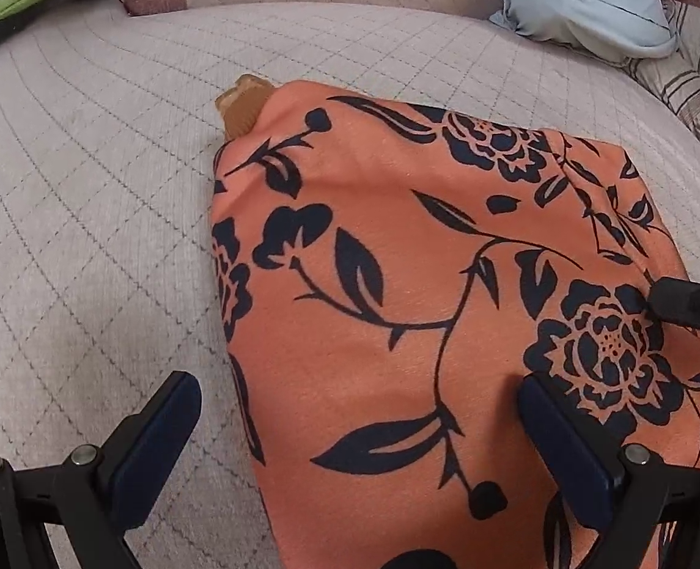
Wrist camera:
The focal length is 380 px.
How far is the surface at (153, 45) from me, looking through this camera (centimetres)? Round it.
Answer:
Approx. 27 centimetres
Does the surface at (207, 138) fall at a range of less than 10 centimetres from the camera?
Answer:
No
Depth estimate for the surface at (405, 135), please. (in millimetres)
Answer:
Approx. 162 millimetres
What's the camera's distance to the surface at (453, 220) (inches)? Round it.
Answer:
Approx. 5 inches
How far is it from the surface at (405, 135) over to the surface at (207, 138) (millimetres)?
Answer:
Approx. 128 millimetres
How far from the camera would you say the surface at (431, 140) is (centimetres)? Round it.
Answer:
Approx. 17 centimetres
